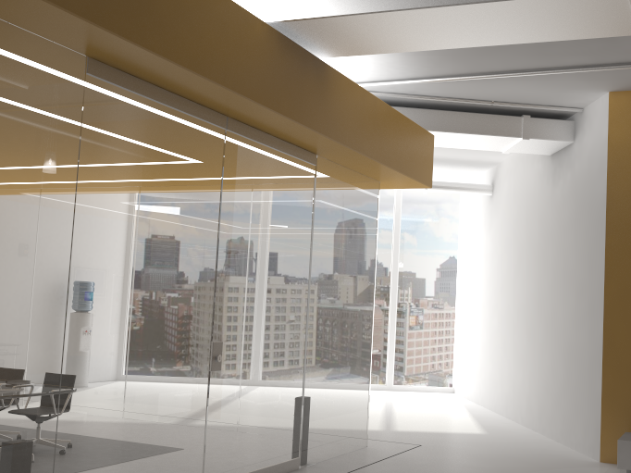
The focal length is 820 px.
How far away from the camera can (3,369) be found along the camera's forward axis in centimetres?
512

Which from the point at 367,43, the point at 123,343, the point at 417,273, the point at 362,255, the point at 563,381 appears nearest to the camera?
the point at 123,343

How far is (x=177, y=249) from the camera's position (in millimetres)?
6655

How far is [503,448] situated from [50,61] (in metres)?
7.41

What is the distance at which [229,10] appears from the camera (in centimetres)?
638

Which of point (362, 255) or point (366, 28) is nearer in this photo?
point (366, 28)

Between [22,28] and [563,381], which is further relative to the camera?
[563,381]

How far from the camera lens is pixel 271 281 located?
7.96 metres

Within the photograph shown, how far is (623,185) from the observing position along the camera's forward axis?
31.9ft

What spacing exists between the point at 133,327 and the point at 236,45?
229 cm

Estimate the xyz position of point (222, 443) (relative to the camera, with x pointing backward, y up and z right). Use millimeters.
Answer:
(-7241, -1812, -807)

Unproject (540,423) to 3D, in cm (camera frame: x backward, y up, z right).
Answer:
(-1173, -273, 328)

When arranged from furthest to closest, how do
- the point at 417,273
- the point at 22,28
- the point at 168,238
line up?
the point at 417,273 > the point at 168,238 > the point at 22,28

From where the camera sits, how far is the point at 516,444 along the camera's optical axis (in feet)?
34.9

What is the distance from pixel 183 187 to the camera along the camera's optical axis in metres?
6.72

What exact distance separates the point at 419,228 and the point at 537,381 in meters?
6.35

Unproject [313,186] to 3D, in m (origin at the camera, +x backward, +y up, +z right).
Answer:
(-8.72, 0.53, -0.02)

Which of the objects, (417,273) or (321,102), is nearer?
(321,102)

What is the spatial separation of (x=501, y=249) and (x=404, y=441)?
16.6 ft

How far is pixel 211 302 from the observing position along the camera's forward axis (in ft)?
23.2

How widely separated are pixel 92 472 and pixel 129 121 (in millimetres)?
2508

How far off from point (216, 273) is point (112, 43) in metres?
2.38

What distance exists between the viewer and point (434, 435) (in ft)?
36.7
